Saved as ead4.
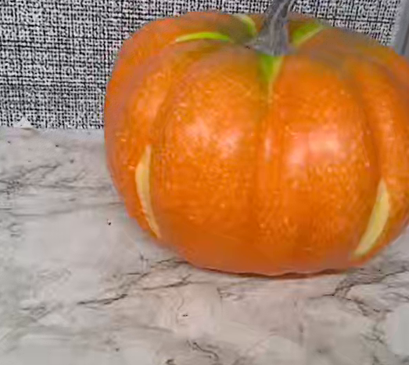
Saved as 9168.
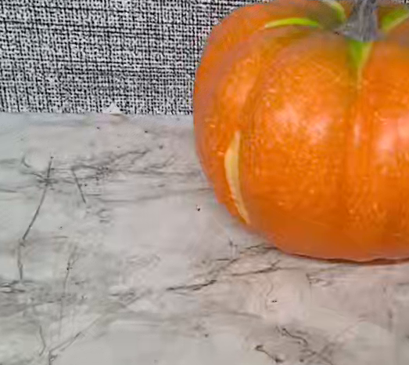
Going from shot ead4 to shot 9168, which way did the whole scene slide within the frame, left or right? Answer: Right
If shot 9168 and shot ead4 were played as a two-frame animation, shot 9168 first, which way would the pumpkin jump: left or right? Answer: Left
